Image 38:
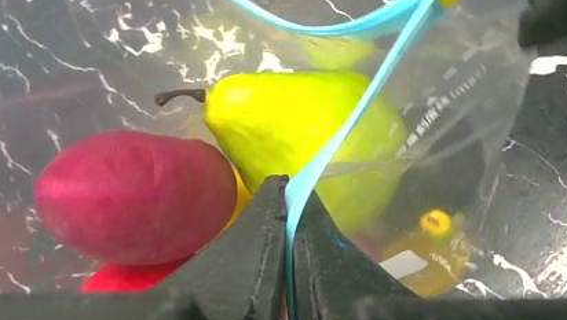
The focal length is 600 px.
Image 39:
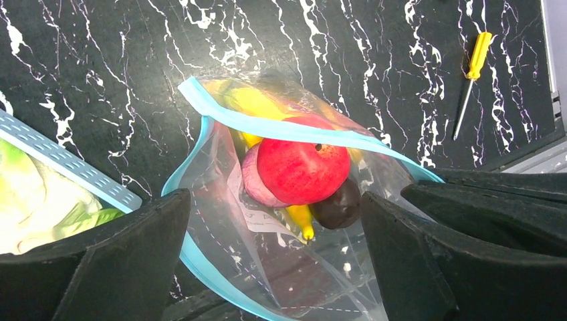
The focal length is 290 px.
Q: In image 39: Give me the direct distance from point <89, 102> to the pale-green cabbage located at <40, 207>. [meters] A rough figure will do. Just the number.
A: 0.13
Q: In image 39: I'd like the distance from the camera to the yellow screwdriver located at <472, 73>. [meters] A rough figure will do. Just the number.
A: 0.43
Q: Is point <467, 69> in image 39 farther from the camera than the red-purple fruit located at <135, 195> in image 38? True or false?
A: true
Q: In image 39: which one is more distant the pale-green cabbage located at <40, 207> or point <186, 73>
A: point <186, 73>
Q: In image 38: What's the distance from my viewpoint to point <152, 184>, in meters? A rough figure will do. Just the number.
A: 0.20
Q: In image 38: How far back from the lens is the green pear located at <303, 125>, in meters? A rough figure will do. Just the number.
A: 0.23
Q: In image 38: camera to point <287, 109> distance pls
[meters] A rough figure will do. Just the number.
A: 0.23
